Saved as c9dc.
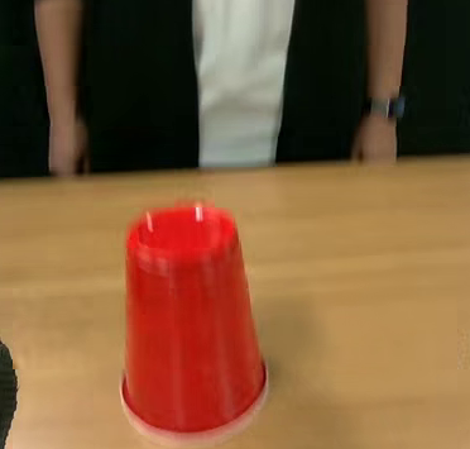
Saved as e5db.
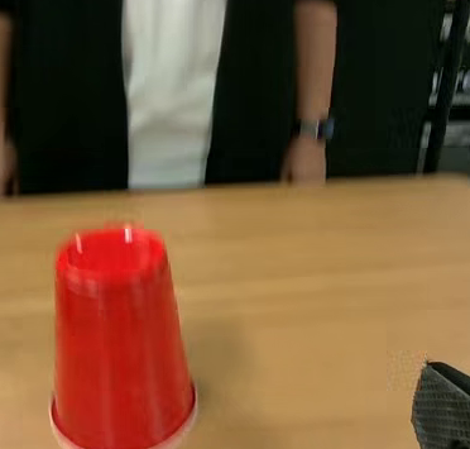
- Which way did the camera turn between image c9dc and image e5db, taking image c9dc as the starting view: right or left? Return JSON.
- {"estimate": "right"}
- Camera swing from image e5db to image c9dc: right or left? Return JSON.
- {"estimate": "left"}
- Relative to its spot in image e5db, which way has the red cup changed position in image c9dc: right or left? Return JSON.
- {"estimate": "right"}
